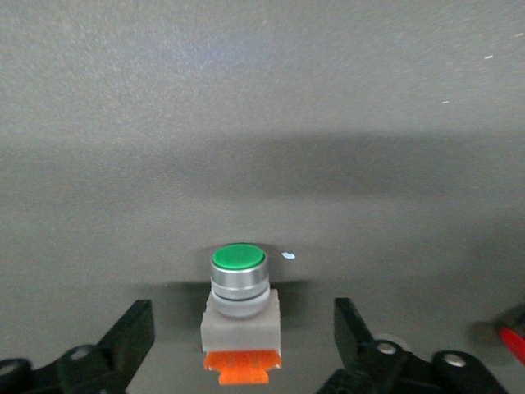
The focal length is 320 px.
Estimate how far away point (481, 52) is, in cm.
14.2
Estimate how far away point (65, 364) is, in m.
0.101
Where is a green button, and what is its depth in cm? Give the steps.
Pixel: (238, 256)
Edge pixels: (212, 256), (264, 256)
Span in the image = 264 − 212 = 52 px
Actual span ≈ 2.5 cm
Distance from the camera = focal length × actual span / span in the image = 320 × 2.5 / 52 = 15.4 cm
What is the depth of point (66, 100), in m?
0.145
